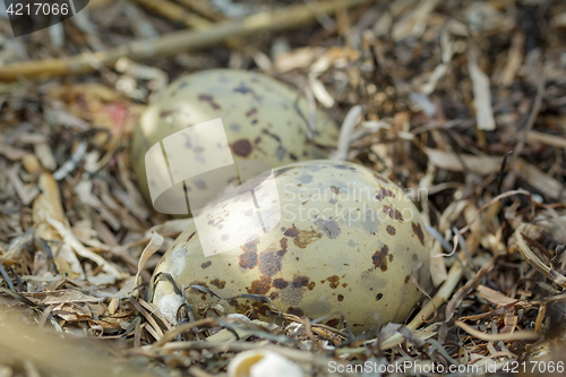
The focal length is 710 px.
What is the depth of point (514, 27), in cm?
26.9
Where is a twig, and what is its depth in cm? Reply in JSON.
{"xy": [531, 116], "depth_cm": 21.8}
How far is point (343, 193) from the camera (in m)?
0.170
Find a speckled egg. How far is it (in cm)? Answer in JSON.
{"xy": [307, 249], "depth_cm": 16.2}
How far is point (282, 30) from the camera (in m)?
0.296
